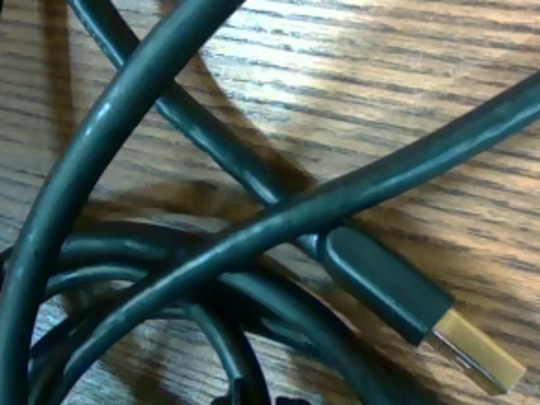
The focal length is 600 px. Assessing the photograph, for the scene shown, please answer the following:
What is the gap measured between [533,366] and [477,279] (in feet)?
0.051

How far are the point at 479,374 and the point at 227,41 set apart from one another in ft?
0.213

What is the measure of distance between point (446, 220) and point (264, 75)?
0.120ft

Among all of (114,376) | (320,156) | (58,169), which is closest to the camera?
(58,169)

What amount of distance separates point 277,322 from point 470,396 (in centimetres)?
3.3

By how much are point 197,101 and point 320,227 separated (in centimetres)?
3.2

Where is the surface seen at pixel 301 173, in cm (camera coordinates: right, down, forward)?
(0.5, -0.5, 9.9)

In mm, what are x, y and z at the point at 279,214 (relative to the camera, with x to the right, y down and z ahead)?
(1, 2, 87)

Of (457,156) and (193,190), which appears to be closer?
(457,156)

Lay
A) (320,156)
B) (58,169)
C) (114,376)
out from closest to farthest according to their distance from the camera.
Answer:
(58,169)
(320,156)
(114,376)

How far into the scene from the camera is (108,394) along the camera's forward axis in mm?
123

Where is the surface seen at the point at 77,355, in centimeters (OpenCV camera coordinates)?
(-3.4, 2.7, 10.5)

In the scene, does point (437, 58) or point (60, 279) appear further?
point (60, 279)

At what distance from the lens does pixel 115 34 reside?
0.102 m

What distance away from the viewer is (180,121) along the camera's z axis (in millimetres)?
100

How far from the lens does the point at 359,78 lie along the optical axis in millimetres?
92

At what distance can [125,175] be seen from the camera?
0.364ft

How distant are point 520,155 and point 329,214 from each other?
0.029m

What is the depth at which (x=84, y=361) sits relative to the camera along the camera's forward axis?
10.5 centimetres

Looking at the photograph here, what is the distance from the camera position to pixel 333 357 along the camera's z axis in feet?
0.314

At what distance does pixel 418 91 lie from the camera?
89mm

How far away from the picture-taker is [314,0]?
9.3cm

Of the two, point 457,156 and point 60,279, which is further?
point 60,279
